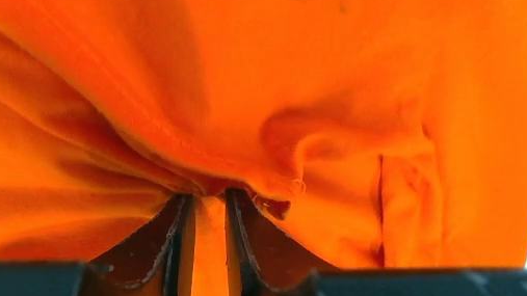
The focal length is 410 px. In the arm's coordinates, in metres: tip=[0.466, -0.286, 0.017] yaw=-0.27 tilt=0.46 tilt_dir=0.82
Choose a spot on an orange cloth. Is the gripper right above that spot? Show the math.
Orange cloth: at (95, 51)
Spot straight below the gripper: (208, 186)
Gap right in the picture ~ -0.032 m
Gap up in the picture ~ 0.053 m
Picture right, in the arm's axes = (cos(yaw), sin(yaw)) = (cos(-0.27), sin(-0.27)) = (0.964, -0.267)
Picture up, in the arm's axes = (-sin(yaw), cos(yaw)) = (0.267, 0.964)
Move = gap right * picture right + gap up * picture up = -0.032 * (0.964, -0.267) + 0.053 * (0.267, 0.964) = (-0.017, 0.060) m
Goal = tip + move = (0.466, -0.286) + (-0.017, 0.060) = (0.449, -0.226) m
Distance to move = sqrt((-0.017)**2 + 0.060**2) = 0.062 m
Lined up (within 0.02 m)? 0.062 >= 0.02, so no
